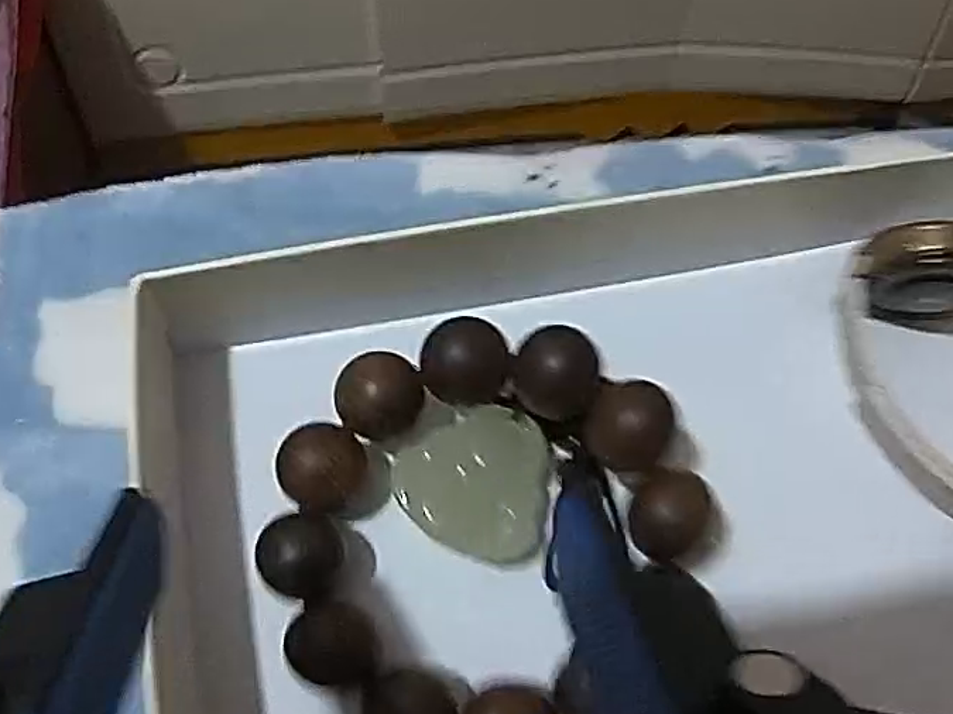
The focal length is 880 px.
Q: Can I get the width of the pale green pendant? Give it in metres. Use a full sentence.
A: The pale green pendant has a width of 0.033 metres.
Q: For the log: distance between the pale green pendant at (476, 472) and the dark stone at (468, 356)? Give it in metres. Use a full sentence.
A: The Euclidean distance from the pale green pendant at (476, 472) to the dark stone at (468, 356) measures 0.026 metres.
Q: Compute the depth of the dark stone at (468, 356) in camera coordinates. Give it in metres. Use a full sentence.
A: The camera depth at the dark stone at (468, 356) is 0.175 metres.
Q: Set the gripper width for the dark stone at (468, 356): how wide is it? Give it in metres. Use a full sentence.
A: To grasp the dark stone at (468, 356), the gripper must open about 0.018 metres.
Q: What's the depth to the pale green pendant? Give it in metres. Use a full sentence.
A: The camera sees the pale green pendant at a depth of 0.180 metres.
